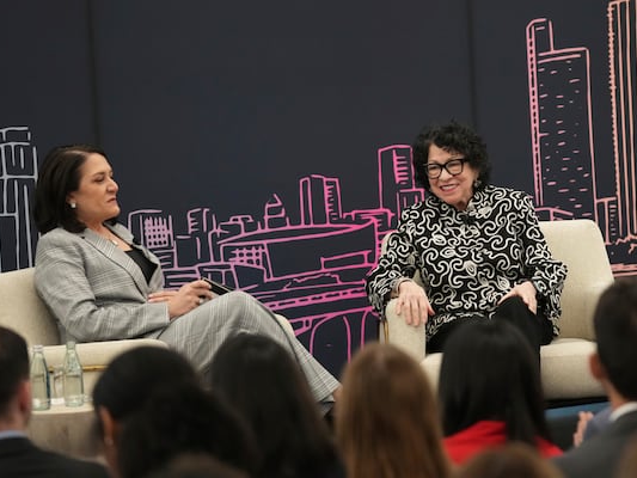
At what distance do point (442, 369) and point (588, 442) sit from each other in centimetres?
88

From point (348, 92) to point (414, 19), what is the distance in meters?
0.48

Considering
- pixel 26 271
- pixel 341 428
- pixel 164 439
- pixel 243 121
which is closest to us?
pixel 164 439

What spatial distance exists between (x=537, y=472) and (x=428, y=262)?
5797 millimetres

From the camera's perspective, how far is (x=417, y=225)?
8332 millimetres

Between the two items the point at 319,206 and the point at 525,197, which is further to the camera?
the point at 319,206

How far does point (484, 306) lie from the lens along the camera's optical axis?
8074 mm

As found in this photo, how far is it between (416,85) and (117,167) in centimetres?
151

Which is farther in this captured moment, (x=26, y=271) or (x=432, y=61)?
(x=432, y=61)

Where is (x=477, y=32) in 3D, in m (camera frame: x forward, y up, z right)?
(9.91, 1.00, 0.77)

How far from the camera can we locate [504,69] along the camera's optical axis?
32.6ft

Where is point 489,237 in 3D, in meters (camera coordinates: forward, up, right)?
(8.24, 0.01, 0.69)

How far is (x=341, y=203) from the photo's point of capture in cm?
995

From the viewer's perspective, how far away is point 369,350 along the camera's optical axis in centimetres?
410

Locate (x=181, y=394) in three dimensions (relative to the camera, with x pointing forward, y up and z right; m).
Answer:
(3.42, -0.26, -0.23)

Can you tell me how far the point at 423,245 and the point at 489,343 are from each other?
3777mm

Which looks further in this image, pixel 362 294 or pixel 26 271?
pixel 362 294

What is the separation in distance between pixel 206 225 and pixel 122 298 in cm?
185

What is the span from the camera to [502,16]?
993 cm

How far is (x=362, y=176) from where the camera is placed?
32.6ft

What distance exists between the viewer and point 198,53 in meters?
9.82

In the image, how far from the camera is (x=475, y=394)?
4.48m

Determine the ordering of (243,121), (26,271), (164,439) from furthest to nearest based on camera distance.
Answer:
(243,121)
(26,271)
(164,439)
